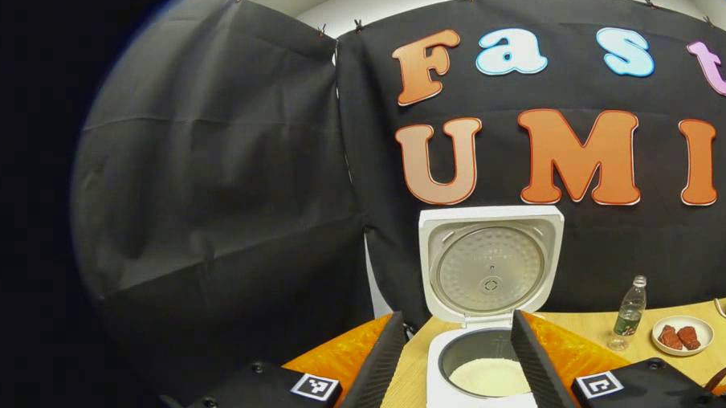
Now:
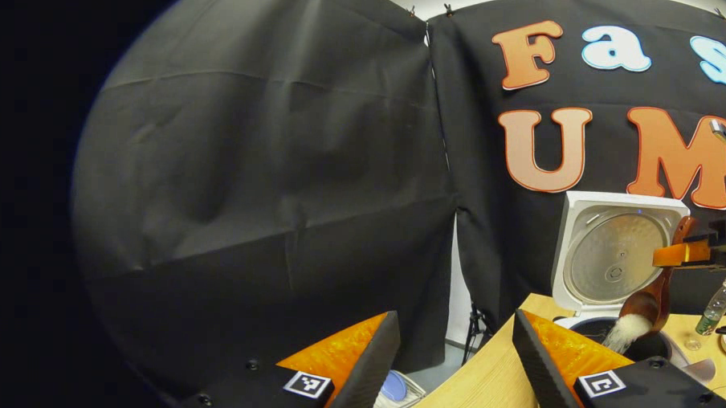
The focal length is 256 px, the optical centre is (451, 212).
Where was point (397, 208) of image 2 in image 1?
[298, 232]
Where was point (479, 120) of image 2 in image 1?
[380, 137]
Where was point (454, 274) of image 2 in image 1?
[373, 290]
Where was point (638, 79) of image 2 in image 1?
[532, 82]
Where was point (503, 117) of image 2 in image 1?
[399, 133]
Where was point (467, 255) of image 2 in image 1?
[380, 271]
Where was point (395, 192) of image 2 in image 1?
[296, 217]
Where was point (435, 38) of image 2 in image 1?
[342, 57]
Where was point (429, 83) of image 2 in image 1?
[332, 103]
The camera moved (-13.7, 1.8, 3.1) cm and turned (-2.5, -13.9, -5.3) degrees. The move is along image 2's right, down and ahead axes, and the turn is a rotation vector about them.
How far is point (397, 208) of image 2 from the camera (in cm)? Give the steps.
Same point in image 1: (298, 232)
Lens distortion: too large to triangulate
Estimated depth ≈ 79.8 cm
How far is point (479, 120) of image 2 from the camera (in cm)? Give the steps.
Same point in image 1: (380, 137)
Lens distortion: too large to triangulate
Estimated depth ≈ 100.3 cm
